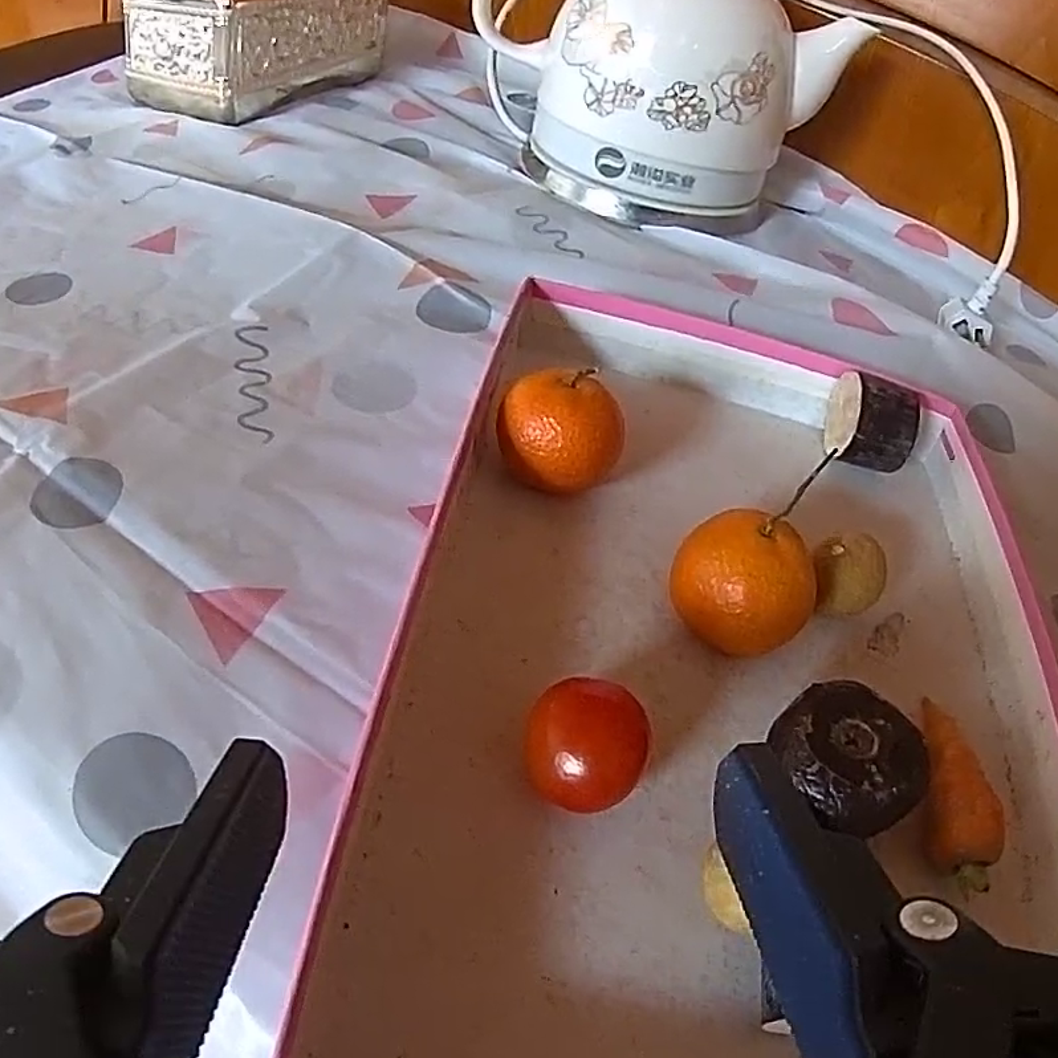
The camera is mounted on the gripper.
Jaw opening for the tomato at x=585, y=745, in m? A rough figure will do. 0.03 meters
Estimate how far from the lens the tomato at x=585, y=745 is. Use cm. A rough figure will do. 17 centimeters
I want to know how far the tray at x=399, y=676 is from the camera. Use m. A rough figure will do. 0.18 meters
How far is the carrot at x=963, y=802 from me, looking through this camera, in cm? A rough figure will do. 18 centimeters
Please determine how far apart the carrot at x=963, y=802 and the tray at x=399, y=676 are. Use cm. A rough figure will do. 15 centimeters
